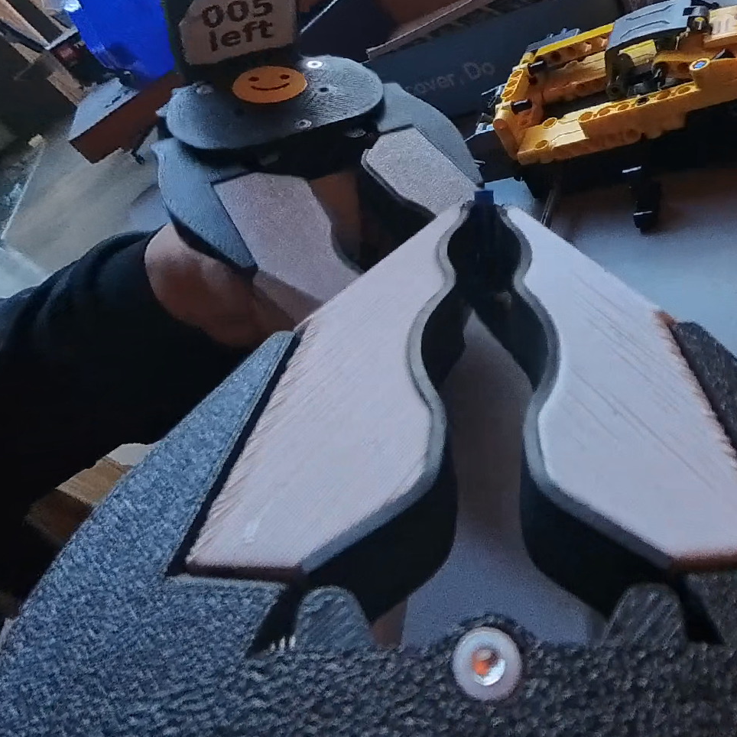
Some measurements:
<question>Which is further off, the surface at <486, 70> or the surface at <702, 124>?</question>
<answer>surface at <486, 70></answer>
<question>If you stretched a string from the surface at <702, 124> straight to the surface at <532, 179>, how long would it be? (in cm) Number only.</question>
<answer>8.0</answer>
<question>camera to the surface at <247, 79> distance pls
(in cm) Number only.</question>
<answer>22.2</answer>
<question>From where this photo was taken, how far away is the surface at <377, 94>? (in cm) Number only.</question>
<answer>21.1</answer>
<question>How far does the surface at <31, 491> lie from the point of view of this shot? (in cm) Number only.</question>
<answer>44.6</answer>
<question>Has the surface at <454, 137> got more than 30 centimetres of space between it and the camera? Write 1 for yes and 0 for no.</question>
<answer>0</answer>
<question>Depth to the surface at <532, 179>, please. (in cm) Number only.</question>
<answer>26.5</answer>
